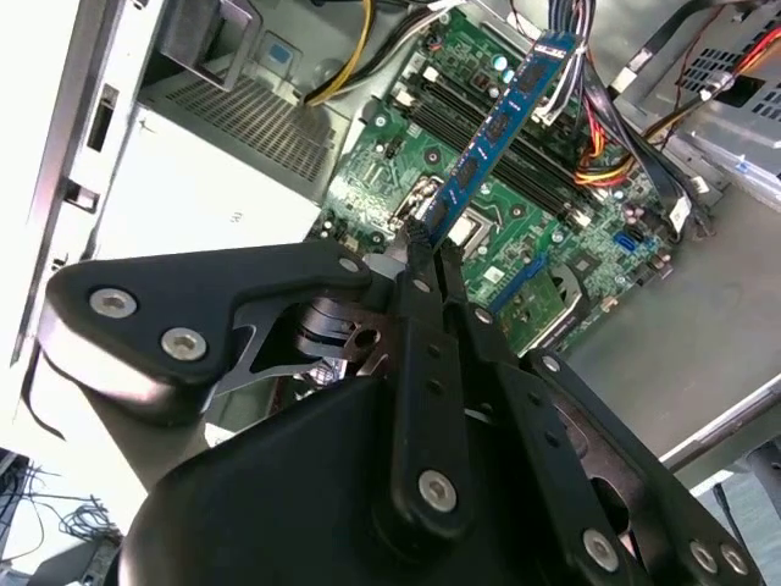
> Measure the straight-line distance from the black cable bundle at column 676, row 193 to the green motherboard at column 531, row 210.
Somewhere around 10.2 cm.
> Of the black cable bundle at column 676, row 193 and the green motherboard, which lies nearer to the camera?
That's the black cable bundle.
